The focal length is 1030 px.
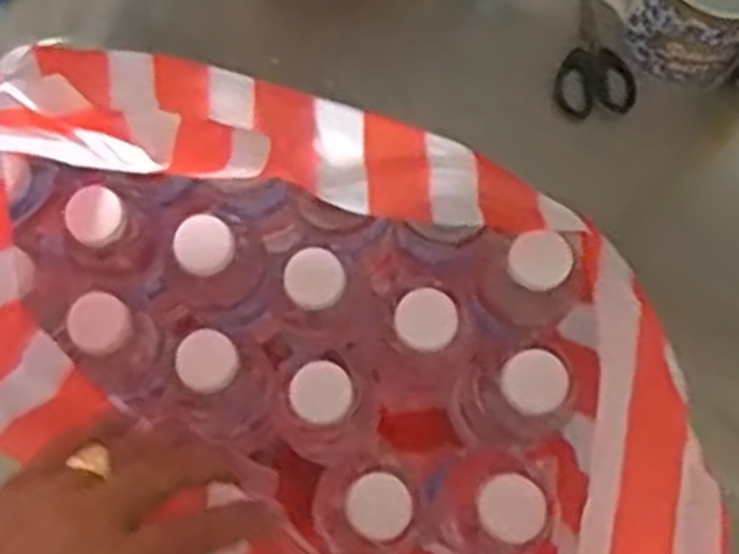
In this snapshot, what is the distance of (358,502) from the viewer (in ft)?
1.656

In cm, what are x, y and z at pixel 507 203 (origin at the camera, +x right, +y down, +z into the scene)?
(6.9, -3.7, 52.5)

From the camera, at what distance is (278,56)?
83.4 centimetres

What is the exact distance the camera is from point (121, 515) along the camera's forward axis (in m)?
0.408

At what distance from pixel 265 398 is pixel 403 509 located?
0.499ft

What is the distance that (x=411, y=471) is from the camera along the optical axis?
0.669 meters

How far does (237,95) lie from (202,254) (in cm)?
8.4

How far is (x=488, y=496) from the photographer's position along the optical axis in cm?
50.9

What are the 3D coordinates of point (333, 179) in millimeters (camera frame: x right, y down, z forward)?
(-19, -49, 516)

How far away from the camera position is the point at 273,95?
0.529m

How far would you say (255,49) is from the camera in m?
0.834

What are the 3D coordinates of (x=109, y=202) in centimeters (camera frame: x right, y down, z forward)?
(-13.7, -3.9, 53.3)

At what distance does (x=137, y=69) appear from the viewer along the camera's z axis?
0.514 m

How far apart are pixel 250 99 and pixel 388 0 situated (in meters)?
0.323

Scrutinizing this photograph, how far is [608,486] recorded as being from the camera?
46.4 centimetres

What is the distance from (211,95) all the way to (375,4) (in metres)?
0.329
